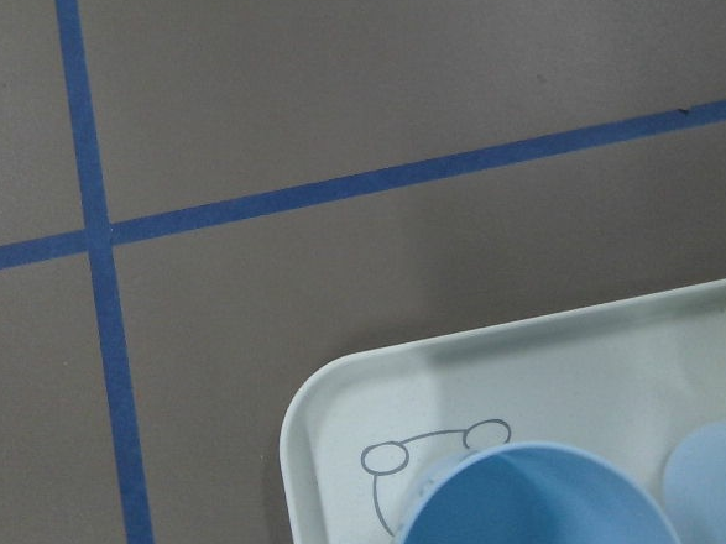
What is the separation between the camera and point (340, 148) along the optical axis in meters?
0.252

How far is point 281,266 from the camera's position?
241 mm

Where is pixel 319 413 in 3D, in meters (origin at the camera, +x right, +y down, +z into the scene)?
(-0.017, 0.056, 0.226)

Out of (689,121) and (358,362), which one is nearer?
(358,362)

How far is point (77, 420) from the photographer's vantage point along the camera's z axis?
226 mm

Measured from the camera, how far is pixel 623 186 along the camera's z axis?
252mm

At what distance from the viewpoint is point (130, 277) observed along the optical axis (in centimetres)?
23.8

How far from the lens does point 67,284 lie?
237mm

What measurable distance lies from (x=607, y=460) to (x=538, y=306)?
67 millimetres

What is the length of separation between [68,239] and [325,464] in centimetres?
14.1

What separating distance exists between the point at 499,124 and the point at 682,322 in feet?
0.376

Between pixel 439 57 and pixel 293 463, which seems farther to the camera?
pixel 439 57

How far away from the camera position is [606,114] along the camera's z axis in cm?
25.8

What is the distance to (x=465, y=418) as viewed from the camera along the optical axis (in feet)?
0.750

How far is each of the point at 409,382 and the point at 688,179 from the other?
6.03 inches

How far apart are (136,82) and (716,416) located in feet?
0.930

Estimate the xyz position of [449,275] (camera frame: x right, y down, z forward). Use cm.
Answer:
(3.6, 0.1, 24.2)

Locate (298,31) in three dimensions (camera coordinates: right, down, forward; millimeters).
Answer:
(-29, -110, 263)

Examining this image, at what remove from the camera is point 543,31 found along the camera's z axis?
0.266 meters

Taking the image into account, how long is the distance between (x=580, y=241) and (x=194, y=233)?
0.164 metres

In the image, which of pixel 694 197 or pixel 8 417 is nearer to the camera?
pixel 8 417
